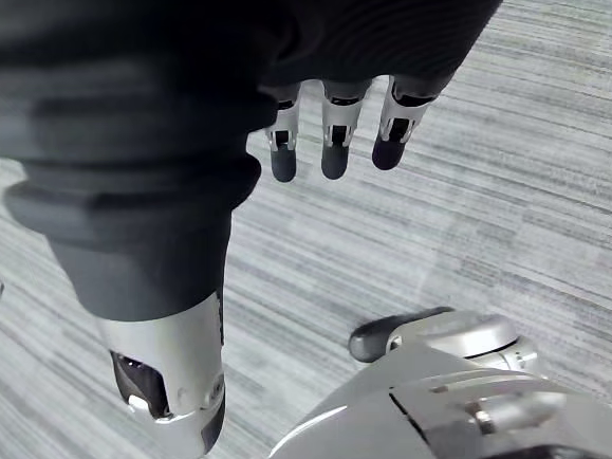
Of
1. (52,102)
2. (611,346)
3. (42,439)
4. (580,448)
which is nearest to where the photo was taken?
(52,102)

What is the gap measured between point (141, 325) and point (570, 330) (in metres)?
0.63

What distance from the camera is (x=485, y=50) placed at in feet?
2.02

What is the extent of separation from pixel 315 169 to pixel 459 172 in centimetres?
25.5

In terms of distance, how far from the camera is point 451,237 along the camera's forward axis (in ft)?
1.83

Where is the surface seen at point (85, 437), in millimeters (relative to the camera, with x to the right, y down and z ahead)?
(-471, 443, 628)

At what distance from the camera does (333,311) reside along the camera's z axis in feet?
1.88

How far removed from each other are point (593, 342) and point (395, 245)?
31.8 centimetres

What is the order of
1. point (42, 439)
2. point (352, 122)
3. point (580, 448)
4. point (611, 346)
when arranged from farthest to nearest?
point (42, 439), point (611, 346), point (352, 122), point (580, 448)

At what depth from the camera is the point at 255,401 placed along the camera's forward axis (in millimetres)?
569

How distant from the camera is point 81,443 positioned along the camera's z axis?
62.7cm

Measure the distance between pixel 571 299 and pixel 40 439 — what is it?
3.528 feet

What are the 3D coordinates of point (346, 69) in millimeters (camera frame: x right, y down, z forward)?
(10, -39, 80)

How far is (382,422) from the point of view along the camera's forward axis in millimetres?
111

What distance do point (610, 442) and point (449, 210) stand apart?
49.6 cm

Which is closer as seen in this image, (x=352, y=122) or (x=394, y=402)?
(x=394, y=402)

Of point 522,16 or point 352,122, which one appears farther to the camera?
point 522,16

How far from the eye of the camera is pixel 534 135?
56.9 cm

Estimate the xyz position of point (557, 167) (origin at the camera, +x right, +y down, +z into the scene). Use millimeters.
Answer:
(411, -100, 551)

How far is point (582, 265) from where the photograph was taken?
0.51 metres

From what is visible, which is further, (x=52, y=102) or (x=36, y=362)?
(x=36, y=362)

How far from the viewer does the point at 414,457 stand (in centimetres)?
9.4

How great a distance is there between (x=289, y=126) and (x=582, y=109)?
0.64 meters
